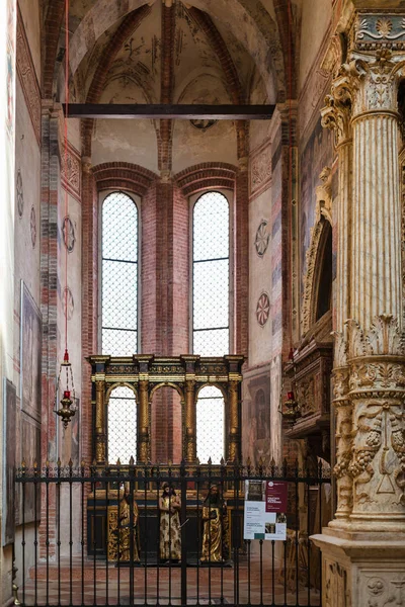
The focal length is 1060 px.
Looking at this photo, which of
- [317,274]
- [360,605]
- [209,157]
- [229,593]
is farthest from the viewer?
[209,157]

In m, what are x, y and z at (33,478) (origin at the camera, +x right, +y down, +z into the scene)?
(-2.18, 2.26, 13.72)

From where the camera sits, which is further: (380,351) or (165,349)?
(165,349)

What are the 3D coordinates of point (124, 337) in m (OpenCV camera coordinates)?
(-2.00, 0.86, 26.94)

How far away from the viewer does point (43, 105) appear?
21281 millimetres

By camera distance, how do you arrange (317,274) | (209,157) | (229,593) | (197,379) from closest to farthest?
(229,593) → (317,274) → (197,379) → (209,157)

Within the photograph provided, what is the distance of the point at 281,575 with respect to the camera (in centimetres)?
1725

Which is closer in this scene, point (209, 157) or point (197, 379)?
point (197, 379)

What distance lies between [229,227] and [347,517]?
53.0ft

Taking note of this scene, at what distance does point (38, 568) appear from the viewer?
1952cm

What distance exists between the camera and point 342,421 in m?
11.7

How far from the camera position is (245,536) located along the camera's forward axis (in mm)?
13688

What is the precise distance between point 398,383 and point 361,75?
3.49 meters

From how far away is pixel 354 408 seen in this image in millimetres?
11438

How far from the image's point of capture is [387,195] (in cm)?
1161

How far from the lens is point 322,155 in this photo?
59.3ft

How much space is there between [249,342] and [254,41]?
7.07 meters

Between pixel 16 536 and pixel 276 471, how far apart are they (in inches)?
220

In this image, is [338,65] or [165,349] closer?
[338,65]

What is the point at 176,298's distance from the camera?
26812 millimetres

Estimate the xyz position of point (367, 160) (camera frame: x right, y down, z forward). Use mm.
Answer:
(1820, -1585, 11711)

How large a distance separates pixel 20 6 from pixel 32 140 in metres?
2.80

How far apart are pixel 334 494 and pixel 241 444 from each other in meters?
9.49
